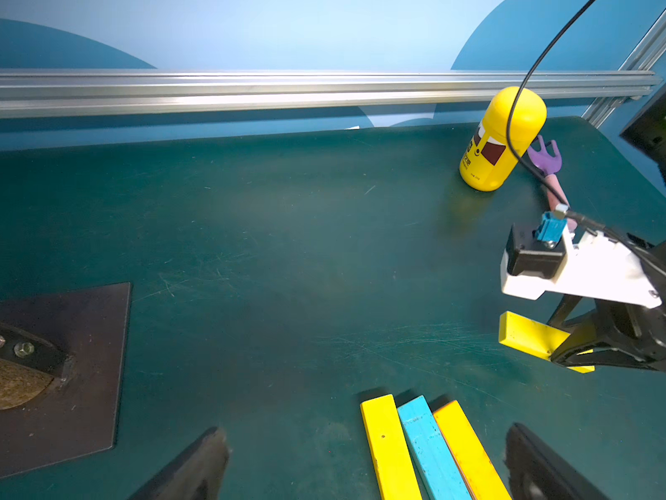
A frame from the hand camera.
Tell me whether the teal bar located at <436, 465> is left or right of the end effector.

right

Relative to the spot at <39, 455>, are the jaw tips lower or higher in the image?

higher

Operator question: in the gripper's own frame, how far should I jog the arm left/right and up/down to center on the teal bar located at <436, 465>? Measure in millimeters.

58 mm to the right and 157 mm down

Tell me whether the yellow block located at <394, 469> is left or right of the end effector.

right

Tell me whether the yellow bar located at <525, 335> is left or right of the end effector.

right

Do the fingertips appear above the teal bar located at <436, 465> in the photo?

yes

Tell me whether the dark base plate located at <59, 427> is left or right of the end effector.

left

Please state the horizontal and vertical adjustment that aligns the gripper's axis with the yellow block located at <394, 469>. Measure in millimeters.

23 mm to the right and 153 mm down

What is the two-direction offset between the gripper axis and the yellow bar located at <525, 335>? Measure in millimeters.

145 mm to the right and 82 mm down

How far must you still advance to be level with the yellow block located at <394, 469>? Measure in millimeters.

70 mm

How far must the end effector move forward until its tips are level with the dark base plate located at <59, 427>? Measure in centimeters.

7.7 cm

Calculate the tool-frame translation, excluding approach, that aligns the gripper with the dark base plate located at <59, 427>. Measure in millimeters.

237 mm to the left and 114 mm down

